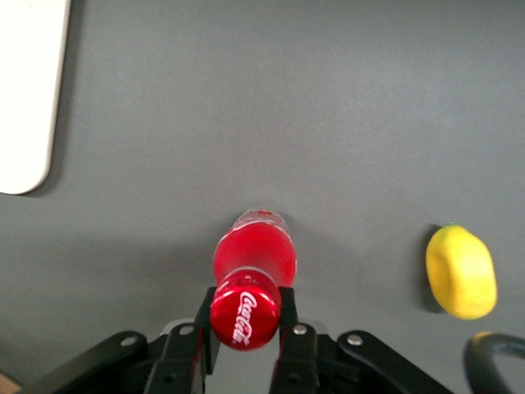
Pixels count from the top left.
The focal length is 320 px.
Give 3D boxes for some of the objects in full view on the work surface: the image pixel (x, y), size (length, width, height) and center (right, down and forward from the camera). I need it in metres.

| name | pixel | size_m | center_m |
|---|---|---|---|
| yellow lemon | [461, 274] | [0.079, 0.040, 0.052] | [0.179, 0.066, 0.291] |

